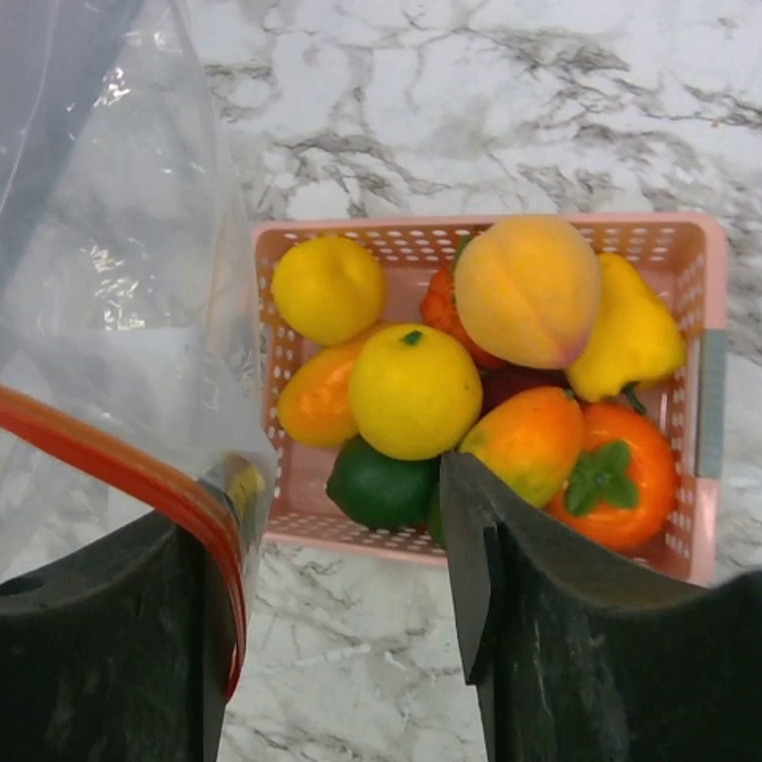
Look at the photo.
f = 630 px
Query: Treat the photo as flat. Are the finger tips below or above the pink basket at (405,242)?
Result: In the photo, the finger tips are below the pink basket at (405,242).
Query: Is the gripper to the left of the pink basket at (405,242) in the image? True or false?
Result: true
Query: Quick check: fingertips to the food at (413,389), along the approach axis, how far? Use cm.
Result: Looks like 13.6 cm.
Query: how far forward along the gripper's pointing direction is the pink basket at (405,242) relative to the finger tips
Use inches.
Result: About 10.2 in.
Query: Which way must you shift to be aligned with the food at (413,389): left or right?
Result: I'm going with right.
